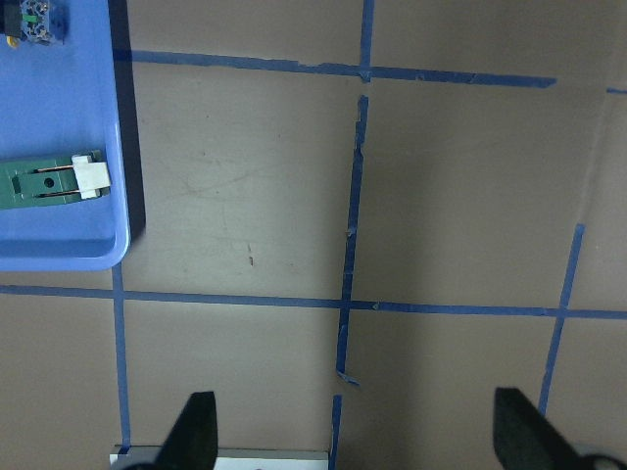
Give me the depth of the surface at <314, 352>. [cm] I'd say 50.5 cm.
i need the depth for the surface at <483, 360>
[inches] Looks like 20.3 in.
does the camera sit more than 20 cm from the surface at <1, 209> Yes
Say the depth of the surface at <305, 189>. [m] It's roughly 0.457 m from the lens.
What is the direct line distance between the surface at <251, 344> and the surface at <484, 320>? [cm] 25.8 cm or so.
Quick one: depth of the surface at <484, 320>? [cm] The surface at <484, 320> sits about 50.2 cm away.
